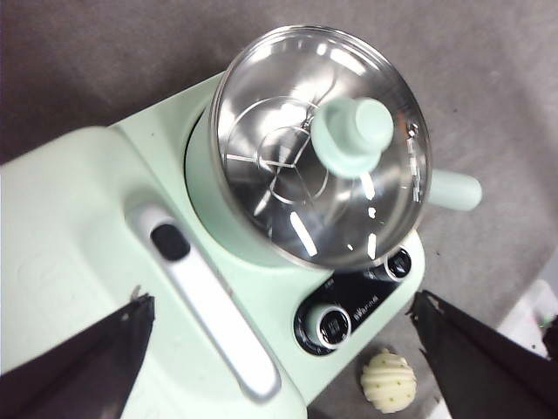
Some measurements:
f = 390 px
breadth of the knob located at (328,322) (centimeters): 3.7
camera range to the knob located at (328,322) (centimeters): 31.1
